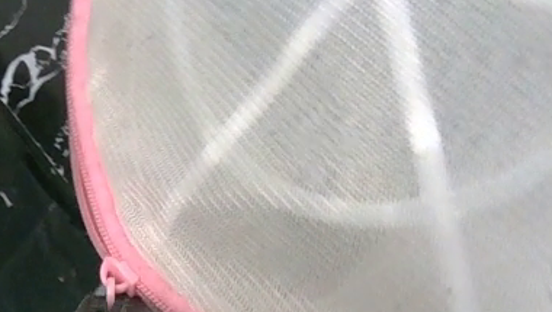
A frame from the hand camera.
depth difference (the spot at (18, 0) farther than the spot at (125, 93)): 0.177 meters.
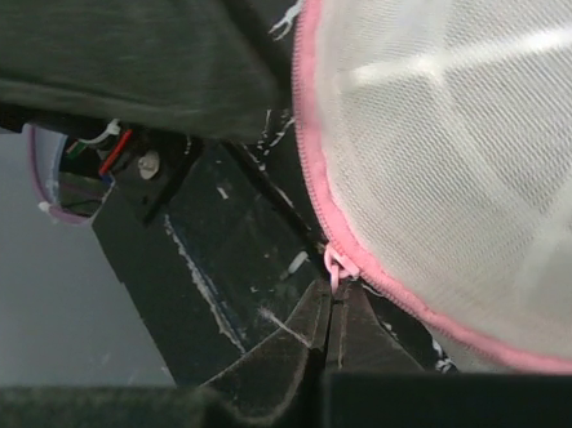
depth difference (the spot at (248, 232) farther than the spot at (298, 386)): 0.244 meters.
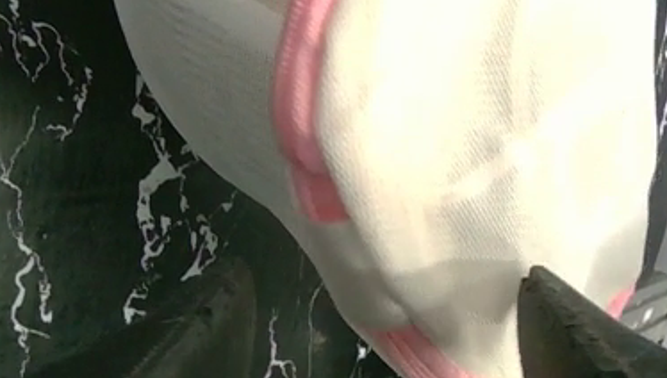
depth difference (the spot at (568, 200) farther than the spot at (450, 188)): 0.027 meters.
